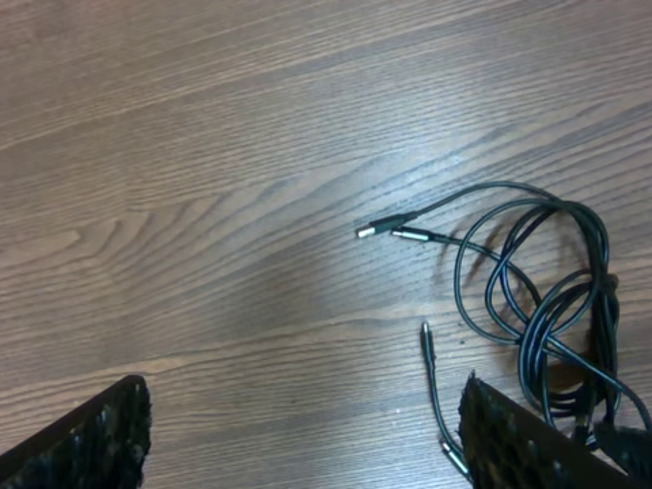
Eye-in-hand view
Operator: Find the distance between the point at [307, 290] and the camera. Use centimetres.
Robot: 36.2 centimeters.
Operator: Is the point at [113, 421] further back in the scene than the point at [178, 57]?
Robot: Nope.
Operator: Using depth, how far is the point at [306, 330] from the point at [113, 421] (centimetres)?
Robot: 28.5 centimeters.
Operator: Let me know whether the point at [296, 143] is farther from the camera than 65 centimeters.
Robot: Nope.
Operator: what is distance between the point at [178, 57] and the point at [307, 290]
Use centimetres.
Robot: 22.6 centimeters.
